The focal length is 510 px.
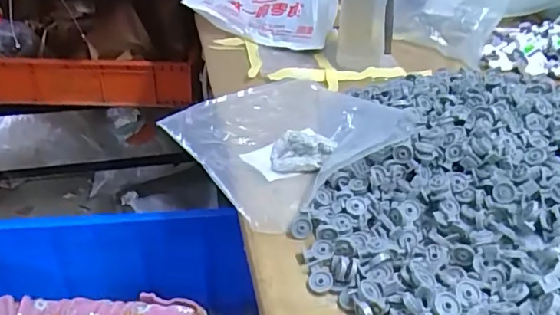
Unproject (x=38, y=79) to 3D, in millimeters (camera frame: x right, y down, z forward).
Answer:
(-572, -186, 1220)

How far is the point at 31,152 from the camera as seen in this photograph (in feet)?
5.37

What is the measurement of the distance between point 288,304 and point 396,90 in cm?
30.6

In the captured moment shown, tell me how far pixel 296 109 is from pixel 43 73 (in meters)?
0.82

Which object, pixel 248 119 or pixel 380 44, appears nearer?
pixel 248 119

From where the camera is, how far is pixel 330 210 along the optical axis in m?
0.48

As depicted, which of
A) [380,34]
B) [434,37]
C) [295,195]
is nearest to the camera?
[295,195]

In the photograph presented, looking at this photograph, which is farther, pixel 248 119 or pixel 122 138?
pixel 122 138

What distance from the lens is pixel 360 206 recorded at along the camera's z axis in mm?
476

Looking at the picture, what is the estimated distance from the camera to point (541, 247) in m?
0.43

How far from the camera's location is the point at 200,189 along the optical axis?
1588 mm

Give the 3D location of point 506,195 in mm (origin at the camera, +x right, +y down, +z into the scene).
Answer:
(207, 34, 467)

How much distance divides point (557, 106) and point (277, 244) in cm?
35.4

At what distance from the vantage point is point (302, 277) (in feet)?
1.44

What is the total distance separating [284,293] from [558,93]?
0.39m

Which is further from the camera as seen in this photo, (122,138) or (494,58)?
(122,138)

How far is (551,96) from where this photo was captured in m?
0.57

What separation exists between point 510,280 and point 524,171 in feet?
0.42

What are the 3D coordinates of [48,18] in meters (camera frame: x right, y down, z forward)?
(-0.634, -0.383, 1.405)

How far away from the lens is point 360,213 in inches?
18.58

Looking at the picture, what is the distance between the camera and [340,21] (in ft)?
2.60

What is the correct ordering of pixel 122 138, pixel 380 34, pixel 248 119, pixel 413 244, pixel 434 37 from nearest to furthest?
1. pixel 413 244
2. pixel 248 119
3. pixel 380 34
4. pixel 434 37
5. pixel 122 138

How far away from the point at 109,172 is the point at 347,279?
3.955ft
